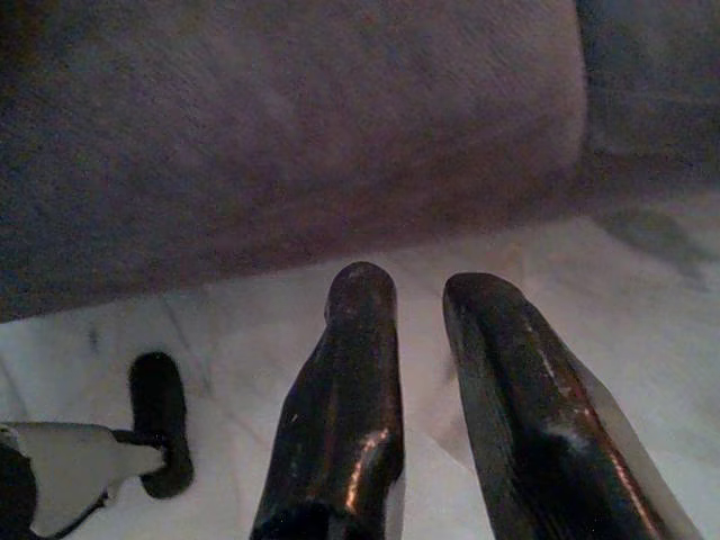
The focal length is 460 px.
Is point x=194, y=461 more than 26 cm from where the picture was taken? yes
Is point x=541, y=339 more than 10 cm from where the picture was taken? no
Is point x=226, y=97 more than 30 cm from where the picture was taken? no
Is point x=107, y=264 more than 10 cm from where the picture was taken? yes
